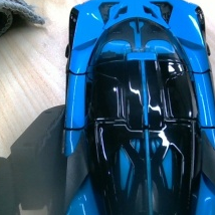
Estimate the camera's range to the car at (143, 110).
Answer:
About 7.0 centimeters from the camera.
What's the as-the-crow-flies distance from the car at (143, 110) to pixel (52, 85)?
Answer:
About 6.9 centimeters.
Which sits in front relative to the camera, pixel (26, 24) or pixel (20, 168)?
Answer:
Should be pixel (20, 168).
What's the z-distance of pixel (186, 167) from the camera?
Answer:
Close to 6.6 centimeters.
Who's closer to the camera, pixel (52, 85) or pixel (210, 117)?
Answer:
Pixel (210, 117), I think.
